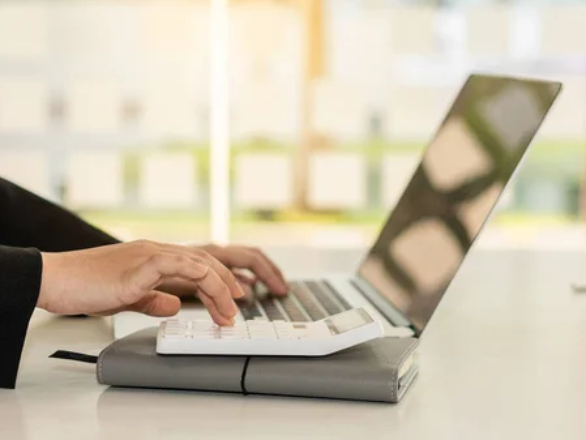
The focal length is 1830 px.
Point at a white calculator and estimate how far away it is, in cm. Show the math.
Position in the image: (269, 337)
Edges: (157, 340), (381, 332)
Span in pixels = √((381 − 157)² + (340 − 332)²) = 224 px
Actual span ≈ 14.2 cm
Distance from the camera = focal length × actual span / span in pixels = 1830 × 14.2 / 224 = 116.0 cm
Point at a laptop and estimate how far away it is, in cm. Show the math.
Position in the image: (419, 216)
Edges: (118, 333), (560, 90)
Span in pixels = √((560 − 118)² + (333 − 90)²) = 504 px
Actual span ≈ 39.3 cm
Distance from the camera = focal length × actual span / span in pixels = 1830 × 39.3 / 504 = 142.7 cm
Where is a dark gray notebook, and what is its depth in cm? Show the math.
Position in the image: (266, 372)
Edges: (97, 367), (415, 375)
Span in pixels = √((415 − 97)² + (375 − 367)²) = 318 px
Actual span ≈ 20.0 cm
Distance from the camera = focal length × actual span / span in pixels = 1830 × 20.0 / 318 = 115.1 cm
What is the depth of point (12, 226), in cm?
150.1
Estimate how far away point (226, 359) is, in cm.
115.7
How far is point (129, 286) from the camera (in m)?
1.18
